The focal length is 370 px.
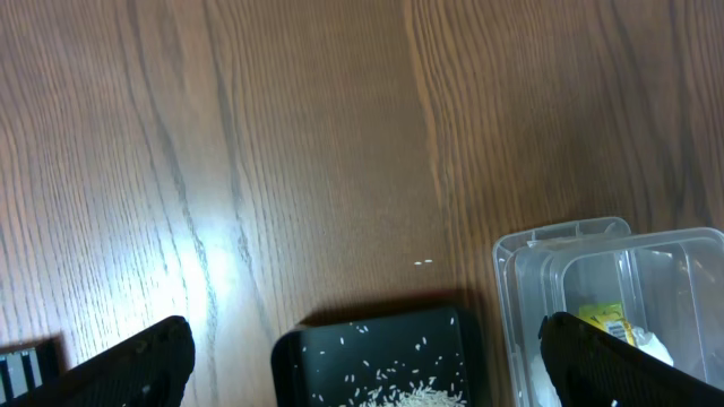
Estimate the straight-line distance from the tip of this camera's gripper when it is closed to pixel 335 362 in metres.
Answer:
0.29

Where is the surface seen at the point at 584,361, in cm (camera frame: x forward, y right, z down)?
(7.8, 4.7, 3.4)

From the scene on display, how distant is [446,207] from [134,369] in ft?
1.06

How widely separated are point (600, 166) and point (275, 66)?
1.129ft

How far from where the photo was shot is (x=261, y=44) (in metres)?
0.36

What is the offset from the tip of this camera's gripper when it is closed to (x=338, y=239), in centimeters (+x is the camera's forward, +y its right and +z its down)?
(26.7, -2.4, 0.0)

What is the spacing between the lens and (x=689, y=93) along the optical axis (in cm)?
37.9

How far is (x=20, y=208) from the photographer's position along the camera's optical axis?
35.0 cm

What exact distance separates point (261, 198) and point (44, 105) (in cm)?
22.8

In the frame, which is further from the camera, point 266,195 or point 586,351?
point 266,195

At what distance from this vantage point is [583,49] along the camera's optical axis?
0.38 metres

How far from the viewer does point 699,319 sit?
0.38 metres

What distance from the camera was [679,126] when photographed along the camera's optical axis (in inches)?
14.89

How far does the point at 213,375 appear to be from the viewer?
35.6cm

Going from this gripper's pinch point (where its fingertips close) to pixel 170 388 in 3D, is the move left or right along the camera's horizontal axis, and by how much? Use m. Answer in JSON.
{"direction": "left", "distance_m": 0.045}

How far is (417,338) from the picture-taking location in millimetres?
363

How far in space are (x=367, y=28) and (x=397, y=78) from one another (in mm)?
58

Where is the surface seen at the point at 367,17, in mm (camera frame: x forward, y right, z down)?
(365, 3, -187)

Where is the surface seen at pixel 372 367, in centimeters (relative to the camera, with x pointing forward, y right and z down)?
(36.1, 0.8, 16.1)

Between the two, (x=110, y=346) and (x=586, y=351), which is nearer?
(x=586, y=351)

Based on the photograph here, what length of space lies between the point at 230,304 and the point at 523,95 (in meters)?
0.36

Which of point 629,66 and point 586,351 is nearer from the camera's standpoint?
point 586,351

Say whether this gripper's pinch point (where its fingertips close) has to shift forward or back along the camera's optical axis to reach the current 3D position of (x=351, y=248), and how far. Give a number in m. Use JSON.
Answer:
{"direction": "forward", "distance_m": 0.268}

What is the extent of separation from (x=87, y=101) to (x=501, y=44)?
41.4cm

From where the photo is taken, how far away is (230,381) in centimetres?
35.7
